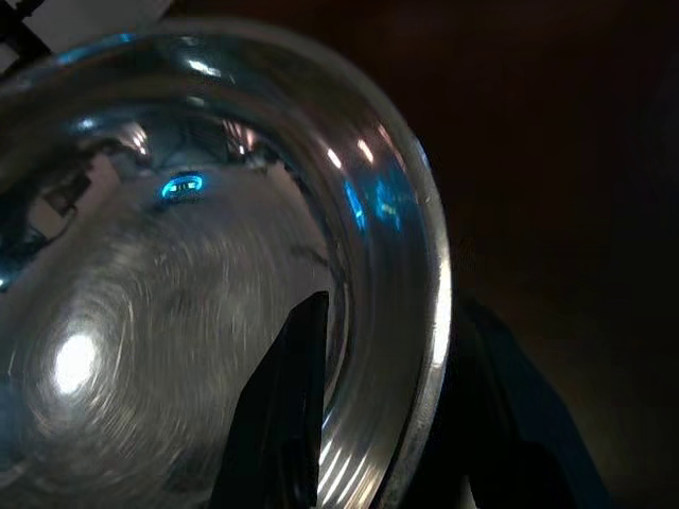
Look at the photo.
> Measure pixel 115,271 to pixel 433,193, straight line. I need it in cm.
11.0 centimeters
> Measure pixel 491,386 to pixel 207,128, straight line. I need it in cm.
12.2 centimeters
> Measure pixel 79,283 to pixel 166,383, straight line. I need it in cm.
5.2 centimeters
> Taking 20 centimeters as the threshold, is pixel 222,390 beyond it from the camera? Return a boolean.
False
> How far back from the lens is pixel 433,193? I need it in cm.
10.0 centimeters
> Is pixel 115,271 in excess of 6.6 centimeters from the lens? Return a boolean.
True
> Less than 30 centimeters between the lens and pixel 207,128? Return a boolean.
True
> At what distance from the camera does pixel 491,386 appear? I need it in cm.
7.5 centimeters
